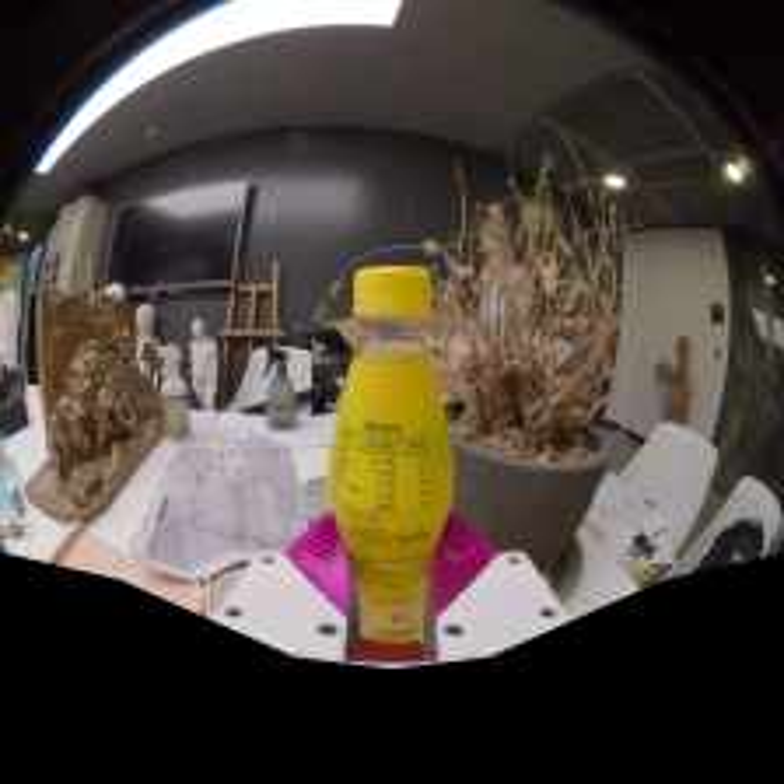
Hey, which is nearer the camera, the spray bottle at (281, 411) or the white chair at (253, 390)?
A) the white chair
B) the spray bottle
B)
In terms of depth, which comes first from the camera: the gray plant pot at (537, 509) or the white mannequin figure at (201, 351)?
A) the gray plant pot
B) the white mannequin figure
A)
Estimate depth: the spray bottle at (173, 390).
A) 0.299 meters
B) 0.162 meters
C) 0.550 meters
C)
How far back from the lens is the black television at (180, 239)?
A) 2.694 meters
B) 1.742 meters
B)
